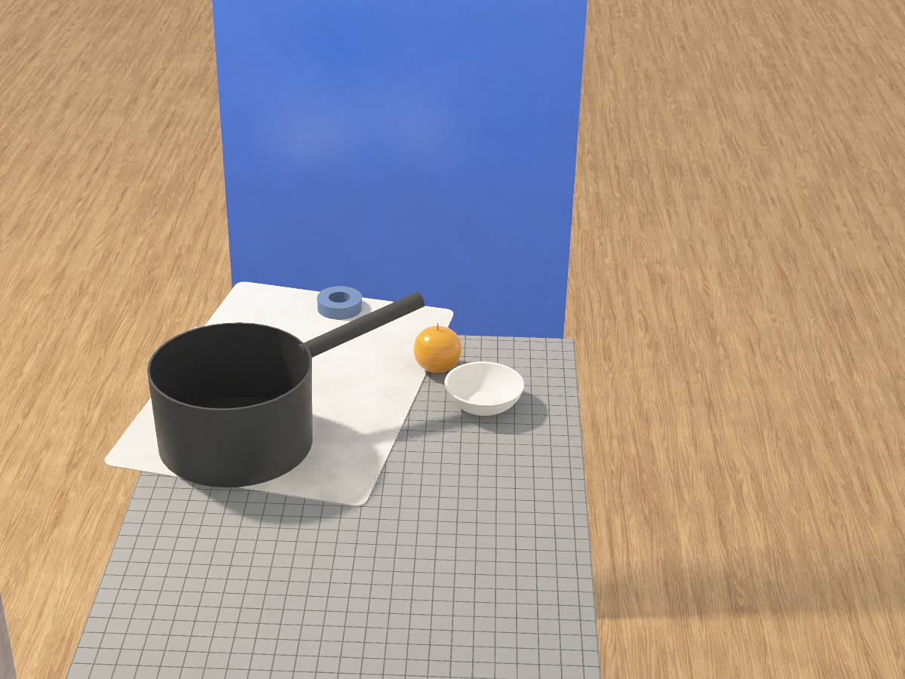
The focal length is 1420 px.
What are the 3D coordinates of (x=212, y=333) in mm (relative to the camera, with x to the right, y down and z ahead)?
(-307, -7, 1822)

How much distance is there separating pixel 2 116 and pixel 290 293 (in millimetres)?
3103

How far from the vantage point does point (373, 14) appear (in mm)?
2158

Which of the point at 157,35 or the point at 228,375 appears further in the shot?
the point at 157,35

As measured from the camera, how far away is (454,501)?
5.600ft

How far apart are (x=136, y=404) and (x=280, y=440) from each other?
5.801ft

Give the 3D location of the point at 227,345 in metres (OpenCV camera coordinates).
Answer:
(-0.290, 0.007, 1.837)

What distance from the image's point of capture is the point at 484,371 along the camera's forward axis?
1910 mm

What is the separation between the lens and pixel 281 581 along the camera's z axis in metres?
1.578

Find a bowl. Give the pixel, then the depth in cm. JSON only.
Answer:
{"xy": [484, 388], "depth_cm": 190.6}

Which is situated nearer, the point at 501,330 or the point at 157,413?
the point at 157,413

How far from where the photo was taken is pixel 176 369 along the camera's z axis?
1.810 metres

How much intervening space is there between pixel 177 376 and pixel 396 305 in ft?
0.961

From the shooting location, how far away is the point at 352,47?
2186 millimetres

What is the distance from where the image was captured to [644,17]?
5.876 metres

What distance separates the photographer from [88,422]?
3.324 m

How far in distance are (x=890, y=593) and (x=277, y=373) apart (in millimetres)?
1579
